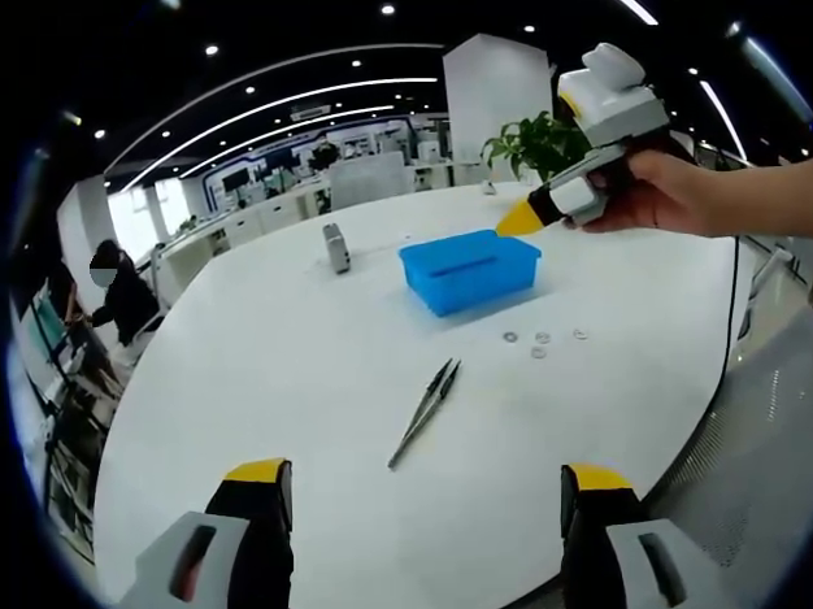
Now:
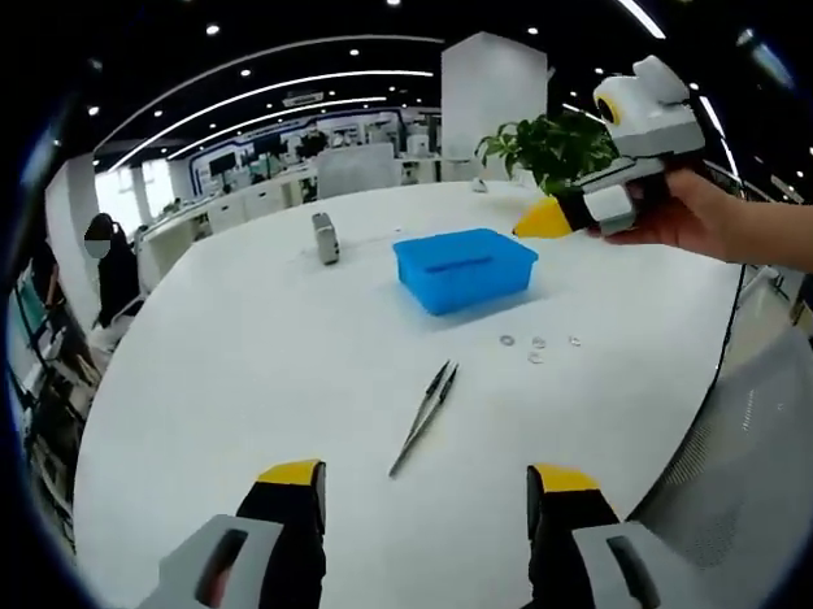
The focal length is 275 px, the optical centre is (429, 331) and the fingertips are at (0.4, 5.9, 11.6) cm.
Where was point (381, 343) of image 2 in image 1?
[388, 345]
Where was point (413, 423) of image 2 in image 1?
[413, 419]
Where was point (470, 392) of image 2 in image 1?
[473, 389]
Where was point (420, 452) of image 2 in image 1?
[422, 445]
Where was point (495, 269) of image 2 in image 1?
[499, 268]
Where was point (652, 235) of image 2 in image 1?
[629, 220]
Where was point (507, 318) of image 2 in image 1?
[511, 315]
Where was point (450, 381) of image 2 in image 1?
[451, 377]
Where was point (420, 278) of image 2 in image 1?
[425, 282]
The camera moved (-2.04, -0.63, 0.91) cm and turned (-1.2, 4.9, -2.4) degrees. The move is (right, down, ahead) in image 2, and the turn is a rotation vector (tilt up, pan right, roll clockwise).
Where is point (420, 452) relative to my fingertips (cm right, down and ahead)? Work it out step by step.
Match in image 1: (422, 445)
Lens distortion: small
Without the rotation = (422, 445) rotated by (1.2, -4.9, 2.4) degrees = (394, 438)
Shift in x = 394 − 420 = -26 px
Pixels from centre = 394 − 429 = -35 px
Depth = (focal length × move right − pixels from centre × move ahead) ÷ shift = (275 × (-2.04) − (-35) × 0.91) ÷ (-26) = (-561 − (-31.85)) ÷ (-26) = -529.15 ÷ (-26) = 20.4 cm
Right of the camera ≈ -0.7 cm
Down from the camera ≈ 9.5 cm
Offset = (right, down, depth) − fingertips = (-0.7, 9.5, 20.4) − (0.4, 5.9, 11.6) = (-1.1, 3.6, 8.8) cm
If I closed now, would that point be between the fingertips? no
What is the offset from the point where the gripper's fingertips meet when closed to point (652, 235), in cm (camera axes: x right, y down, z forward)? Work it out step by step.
Match in image 1: (629, 220)
Lens distortion: too large to triangulate
Depth ≈ 15.8 cm
Right of the camera ≈ 18.2 cm
Down from the camera ≈ -7.8 cm
Offset = (right, down, depth) − fingertips = (18.2, -7.8, 15.8) − (0.4, 5.9, 11.6) = (17.8, -13.7, 4.2) cm
If I closed now, would that point be between the fingertips? no
